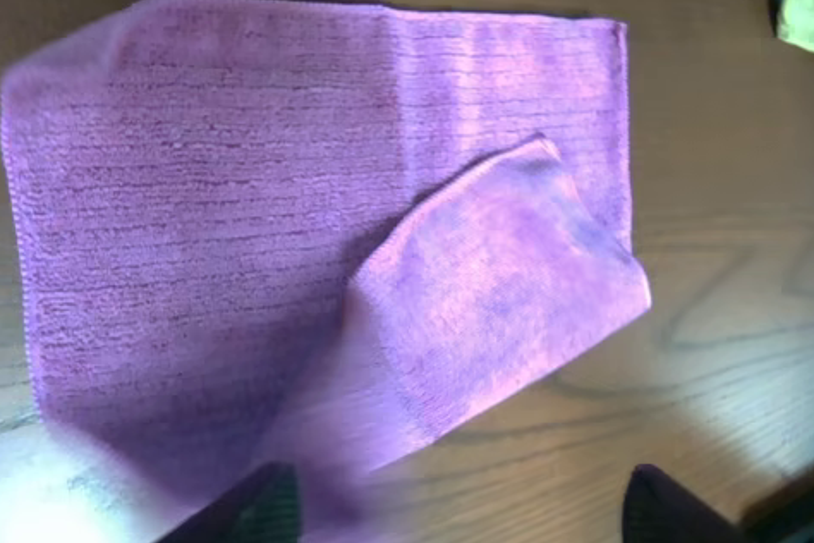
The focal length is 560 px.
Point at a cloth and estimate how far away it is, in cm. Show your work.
Pixel: (270, 323)
Edge pixels: (25, 310), (630, 255)
Size in the image = √((630 - 25)² + (310 - 255)²) = 607 px
True size ≈ 27.3 cm
Distance = focal length · true size / size in the image = 560 · 27.3 / 607 = 25.2 cm
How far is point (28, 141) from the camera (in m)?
0.19
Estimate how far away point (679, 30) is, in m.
0.34
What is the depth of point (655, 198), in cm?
34.3
